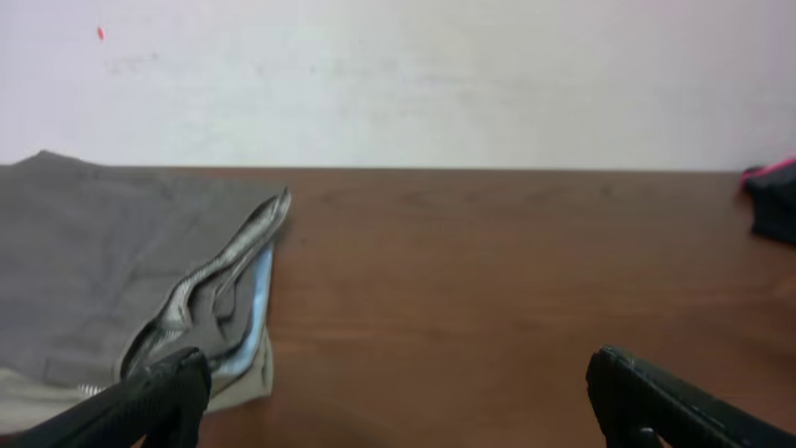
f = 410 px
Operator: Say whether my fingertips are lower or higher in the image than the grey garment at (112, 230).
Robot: Lower
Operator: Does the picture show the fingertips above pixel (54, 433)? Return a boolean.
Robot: True
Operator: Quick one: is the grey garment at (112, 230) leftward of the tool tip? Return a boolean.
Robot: True
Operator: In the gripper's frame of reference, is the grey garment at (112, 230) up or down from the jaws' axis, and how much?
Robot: 6.6 centimeters down
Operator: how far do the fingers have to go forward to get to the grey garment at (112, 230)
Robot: 20.0 centimeters
